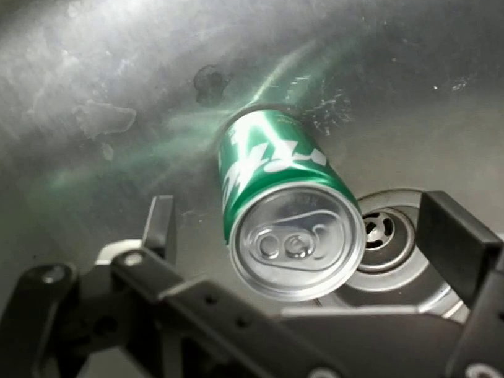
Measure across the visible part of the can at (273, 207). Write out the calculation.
Real span ~ 5.0 cm
Edge pixels: (224, 222), (347, 186)
Span in the image = sqrt((347 - 224)**2 + (222 - 186)**2) = 128 px
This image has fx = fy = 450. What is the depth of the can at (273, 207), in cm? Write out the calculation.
Distance from the camera = focal length * real span / span in the image = 450 * 5.0 / 128 = 17.6 cm
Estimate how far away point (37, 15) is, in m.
0.244
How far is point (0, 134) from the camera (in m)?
0.257
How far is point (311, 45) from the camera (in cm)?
25.2
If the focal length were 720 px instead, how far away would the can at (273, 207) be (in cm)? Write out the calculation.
Distance from the camera = focal length * real span / span in the image = 720 * 5.0 / 128 = 28.1 cm
